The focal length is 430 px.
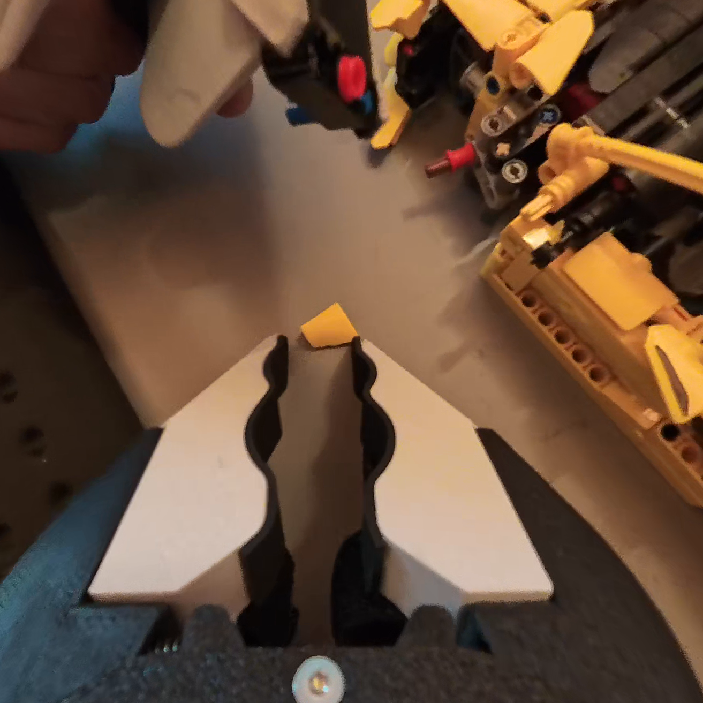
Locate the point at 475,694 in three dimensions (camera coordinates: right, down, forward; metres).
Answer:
(0.014, 0.039, 0.046)

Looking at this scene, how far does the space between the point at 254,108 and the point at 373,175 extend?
0.056m

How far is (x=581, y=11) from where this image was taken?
0.127m

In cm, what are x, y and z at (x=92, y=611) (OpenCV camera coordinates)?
(-3.7, 3.7, 5.6)

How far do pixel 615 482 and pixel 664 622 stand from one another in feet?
0.314

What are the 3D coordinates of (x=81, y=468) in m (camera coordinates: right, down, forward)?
(-0.088, 0.038, 0.131)

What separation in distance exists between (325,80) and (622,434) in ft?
0.461

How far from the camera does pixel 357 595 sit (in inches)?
5.47

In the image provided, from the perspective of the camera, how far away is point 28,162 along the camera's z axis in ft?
0.577

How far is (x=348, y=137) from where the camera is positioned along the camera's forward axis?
173 millimetres

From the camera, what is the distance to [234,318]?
160mm

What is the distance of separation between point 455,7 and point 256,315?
0.362ft

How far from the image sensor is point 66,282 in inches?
6.53

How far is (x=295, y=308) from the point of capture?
0.525ft

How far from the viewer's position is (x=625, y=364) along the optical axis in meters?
0.126

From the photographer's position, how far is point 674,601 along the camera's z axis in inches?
5.37

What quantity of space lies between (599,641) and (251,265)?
0.482 ft
